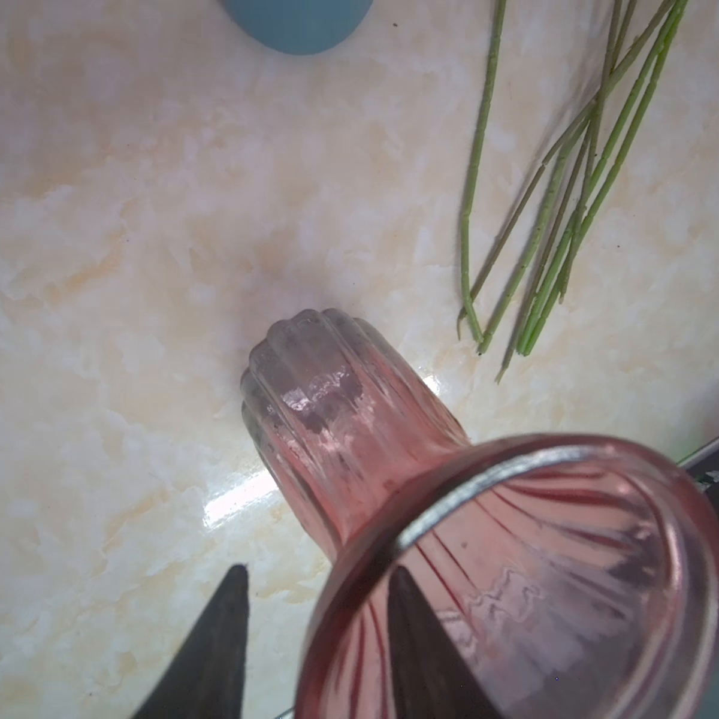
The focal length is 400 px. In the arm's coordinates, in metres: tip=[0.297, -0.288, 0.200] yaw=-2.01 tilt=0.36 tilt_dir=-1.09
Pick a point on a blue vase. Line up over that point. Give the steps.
Blue vase: pixel (292, 26)
Going straight down, the gripper lands at: (249, 389)
Gap right in the image ~ 0.026 m
Gap up in the image ~ 0.191 m
Image right, in the arm's axes = (cos(yaw), sin(yaw)) = (cos(-2.01), sin(-2.01)) = (-0.425, -0.905)
Image up, in the arm's axes = (-sin(yaw), cos(yaw)) = (0.905, -0.425)
Move = gap right * image right + gap up * image up = 0.026 * (-0.425, -0.905) + 0.191 * (0.905, -0.425) = (0.162, -0.105) m
Goal = tip + move = (0.297, -0.288) + (0.162, -0.105) = (0.459, -0.393) m
Distance to move = sqrt(0.162**2 + (-0.105)**2) = 0.193 m
Lined up already (within 0.02 m)? 0.193 >= 0.02, so no
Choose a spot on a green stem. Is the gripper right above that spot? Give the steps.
Green stem: pixel (472, 318)
Going straight down, the gripper lands at: (249, 389)
Gap right in the image ~ 0.163 m
Gap up in the image ~ 0.041 m
Image right, in the arm's axes = (cos(yaw), sin(yaw)) = (cos(-2.01), sin(-2.01)) = (-0.425, -0.905)
Image up, in the arm's axes = (-sin(yaw), cos(yaw)) = (0.905, -0.425)
Move = gap right * image right + gap up * image up = 0.163 * (-0.425, -0.905) + 0.041 * (0.905, -0.425) = (-0.032, -0.165) m
Goal = tip + move = (0.297, -0.288) + (-0.032, -0.165) = (0.265, -0.453) m
Distance to move = sqrt((-0.032)**2 + (-0.165)**2) = 0.168 m
Lined up (within 0.02 m)? 0.168 >= 0.02, so no
